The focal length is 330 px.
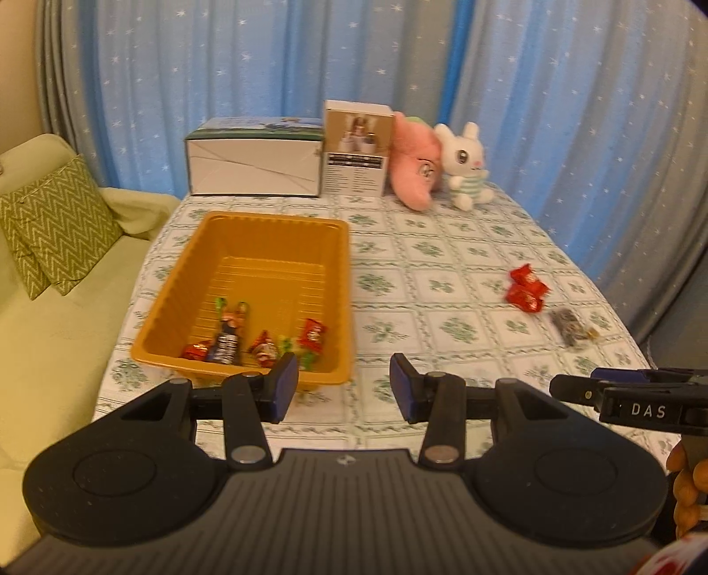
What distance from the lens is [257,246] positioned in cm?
47.7

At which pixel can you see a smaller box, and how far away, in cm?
[356,155], 62.7 cm

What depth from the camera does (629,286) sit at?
0.959 m

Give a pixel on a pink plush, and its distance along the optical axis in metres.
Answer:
(415, 172), 0.653 metres

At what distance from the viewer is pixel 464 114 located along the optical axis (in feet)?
2.475

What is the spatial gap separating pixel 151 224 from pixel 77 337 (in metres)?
0.484

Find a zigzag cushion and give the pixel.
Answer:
(52, 226)

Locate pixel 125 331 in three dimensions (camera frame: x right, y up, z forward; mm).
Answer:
(-278, -66, 346)

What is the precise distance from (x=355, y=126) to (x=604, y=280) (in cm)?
117.2

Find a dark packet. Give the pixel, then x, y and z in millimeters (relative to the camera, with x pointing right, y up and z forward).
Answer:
(567, 325), at (336, -69, 416)

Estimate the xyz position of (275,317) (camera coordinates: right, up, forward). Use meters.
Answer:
(-0.088, -0.048, 0.406)

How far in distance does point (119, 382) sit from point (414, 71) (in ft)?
2.809

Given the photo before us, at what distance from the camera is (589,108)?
0.682m

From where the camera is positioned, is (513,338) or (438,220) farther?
(438,220)

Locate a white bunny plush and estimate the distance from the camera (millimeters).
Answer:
[465, 166], 631 millimeters

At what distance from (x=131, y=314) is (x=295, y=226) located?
10.32 inches

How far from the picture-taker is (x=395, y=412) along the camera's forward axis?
323 millimetres

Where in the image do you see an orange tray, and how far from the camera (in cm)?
(266, 230), 46.8 cm

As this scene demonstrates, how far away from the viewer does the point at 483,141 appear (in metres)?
0.798

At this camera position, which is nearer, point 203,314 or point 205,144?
point 203,314

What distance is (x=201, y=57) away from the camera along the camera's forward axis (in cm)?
76.5

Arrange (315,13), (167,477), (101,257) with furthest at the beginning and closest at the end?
(101,257)
(315,13)
(167,477)

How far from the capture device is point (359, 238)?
55.7 cm
